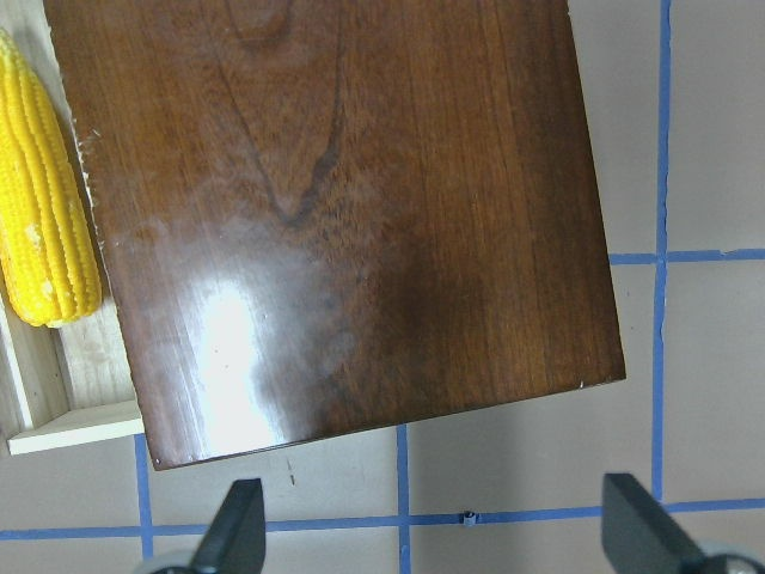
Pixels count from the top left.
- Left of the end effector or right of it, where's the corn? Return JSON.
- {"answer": "left"}
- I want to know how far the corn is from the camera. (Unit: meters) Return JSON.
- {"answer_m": 0.33}
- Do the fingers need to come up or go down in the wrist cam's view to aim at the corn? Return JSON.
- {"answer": "up"}
